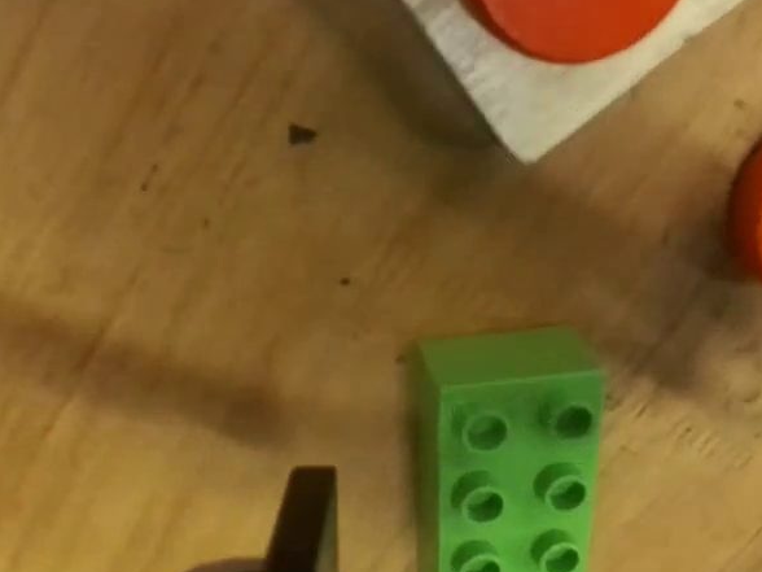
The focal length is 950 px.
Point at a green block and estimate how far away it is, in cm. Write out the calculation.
Position in the image: (512, 494)
Endpoints: (418, 496), (595, 484)
Size in the image = √((595 − 418)² + (496 − 484)²) = 177 px
Actual size ≈ 3.3 cm
Depth = focal length × actual size / size in the image = 950 × 3.3 / 177 = 17.7 cm
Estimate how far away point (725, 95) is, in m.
0.168
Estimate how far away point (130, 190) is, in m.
0.155
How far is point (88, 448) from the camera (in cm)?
17.7
